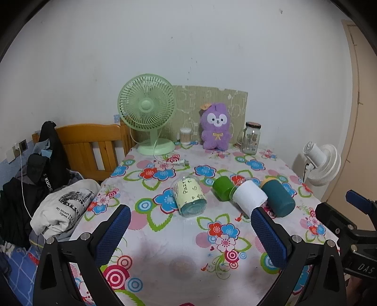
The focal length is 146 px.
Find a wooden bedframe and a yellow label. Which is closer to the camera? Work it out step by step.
Wooden bedframe: pixel (87, 146), depth ~ 69.6 cm
Yellow label: pixel (189, 198), depth ~ 28.8 cm
Depths: 28.8 < 69.6
Closer to the camera: yellow label
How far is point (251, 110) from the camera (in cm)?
67.0
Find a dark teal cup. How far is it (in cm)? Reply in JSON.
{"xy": [278, 199], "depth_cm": 29.8}
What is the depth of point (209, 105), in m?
0.632
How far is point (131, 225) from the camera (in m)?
0.280
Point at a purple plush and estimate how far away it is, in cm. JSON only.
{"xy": [216, 129], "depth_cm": 61.8}
